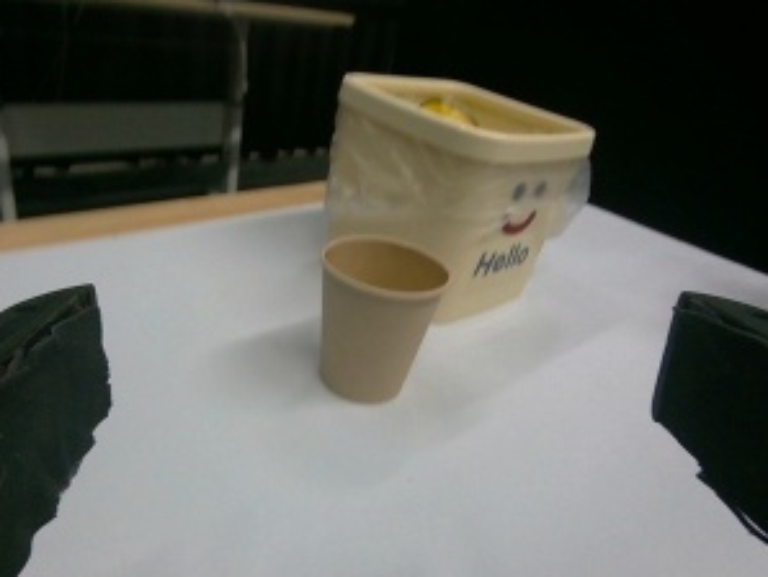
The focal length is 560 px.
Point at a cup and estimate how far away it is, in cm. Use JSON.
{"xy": [380, 318], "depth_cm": 29.7}
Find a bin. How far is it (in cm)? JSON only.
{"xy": [465, 204], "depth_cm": 37.3}
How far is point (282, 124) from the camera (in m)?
2.874
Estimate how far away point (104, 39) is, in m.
1.809
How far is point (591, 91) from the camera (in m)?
1.179
